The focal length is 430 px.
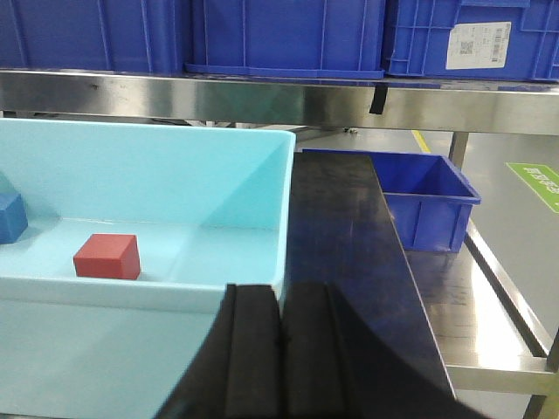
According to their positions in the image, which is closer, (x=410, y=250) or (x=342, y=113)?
(x=342, y=113)

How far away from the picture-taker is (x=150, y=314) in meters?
0.19

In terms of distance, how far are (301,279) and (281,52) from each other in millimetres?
509

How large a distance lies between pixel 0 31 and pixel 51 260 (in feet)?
1.60

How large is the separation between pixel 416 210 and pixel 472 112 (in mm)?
565

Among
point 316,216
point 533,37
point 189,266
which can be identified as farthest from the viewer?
point 533,37

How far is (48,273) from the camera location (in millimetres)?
346

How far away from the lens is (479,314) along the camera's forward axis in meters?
0.96

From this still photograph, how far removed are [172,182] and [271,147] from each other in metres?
0.10

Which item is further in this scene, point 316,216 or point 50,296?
point 316,216

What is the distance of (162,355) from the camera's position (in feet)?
0.66

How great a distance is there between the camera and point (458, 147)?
1.50 meters

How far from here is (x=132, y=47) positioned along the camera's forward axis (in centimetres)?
66.3

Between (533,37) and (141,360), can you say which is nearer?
(141,360)

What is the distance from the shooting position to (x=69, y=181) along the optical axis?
410 mm

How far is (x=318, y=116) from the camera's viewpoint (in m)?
0.62

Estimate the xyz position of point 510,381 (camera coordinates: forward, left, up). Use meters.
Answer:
(0.800, -0.429, -0.347)

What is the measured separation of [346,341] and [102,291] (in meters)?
0.14

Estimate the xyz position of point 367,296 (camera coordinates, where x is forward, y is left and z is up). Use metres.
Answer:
(0.349, -0.072, -0.083)

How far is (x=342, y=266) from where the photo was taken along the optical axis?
385mm

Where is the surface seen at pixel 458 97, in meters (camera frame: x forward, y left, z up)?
(0.591, -0.245, 0.133)

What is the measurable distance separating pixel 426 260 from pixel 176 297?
1.07 meters

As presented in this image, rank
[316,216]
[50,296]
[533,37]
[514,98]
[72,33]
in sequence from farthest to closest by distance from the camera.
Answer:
[533,37] → [72,33] → [514,98] → [316,216] → [50,296]
